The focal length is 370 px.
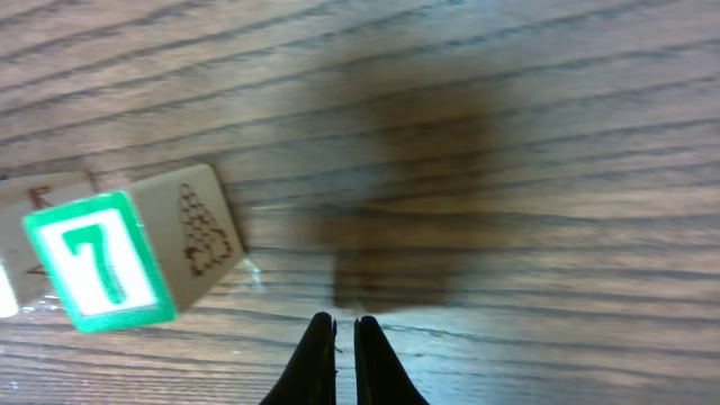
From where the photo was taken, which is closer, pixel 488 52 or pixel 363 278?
pixel 488 52

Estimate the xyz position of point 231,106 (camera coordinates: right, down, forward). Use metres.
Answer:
(-0.033, -0.025, 0.095)

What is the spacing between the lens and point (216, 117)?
3.81 inches

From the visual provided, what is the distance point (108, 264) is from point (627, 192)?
11.8 centimetres

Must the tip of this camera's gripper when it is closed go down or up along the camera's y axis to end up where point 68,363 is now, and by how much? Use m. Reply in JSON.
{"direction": "down", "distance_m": 0.025}

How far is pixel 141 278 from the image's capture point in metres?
0.076

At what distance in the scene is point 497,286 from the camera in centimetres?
9.7

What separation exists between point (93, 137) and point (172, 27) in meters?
0.041

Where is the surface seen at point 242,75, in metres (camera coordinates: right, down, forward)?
(-0.029, -0.032, 0.093)

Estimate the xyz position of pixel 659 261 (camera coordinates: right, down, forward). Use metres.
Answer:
(0.074, 0.015, 0.088)

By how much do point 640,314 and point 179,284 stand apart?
11.3cm

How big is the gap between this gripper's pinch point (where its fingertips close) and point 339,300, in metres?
0.014

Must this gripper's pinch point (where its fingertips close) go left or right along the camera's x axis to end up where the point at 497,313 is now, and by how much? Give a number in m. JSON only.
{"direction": "right", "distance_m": 0.039}

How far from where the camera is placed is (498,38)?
81 millimetres

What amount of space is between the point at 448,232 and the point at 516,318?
3.1 centimetres

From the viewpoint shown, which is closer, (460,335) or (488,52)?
(488,52)

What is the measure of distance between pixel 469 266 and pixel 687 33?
0.224ft

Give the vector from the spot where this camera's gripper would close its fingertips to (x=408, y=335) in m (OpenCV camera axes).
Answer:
(0.015, 0.004, 0.011)

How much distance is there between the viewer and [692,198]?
0.273 feet

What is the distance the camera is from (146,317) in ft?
0.258

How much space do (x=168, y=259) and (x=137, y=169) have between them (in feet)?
0.134

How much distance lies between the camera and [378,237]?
0.099 metres

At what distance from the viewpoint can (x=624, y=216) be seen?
8.7cm

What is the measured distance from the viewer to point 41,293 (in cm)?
9.1
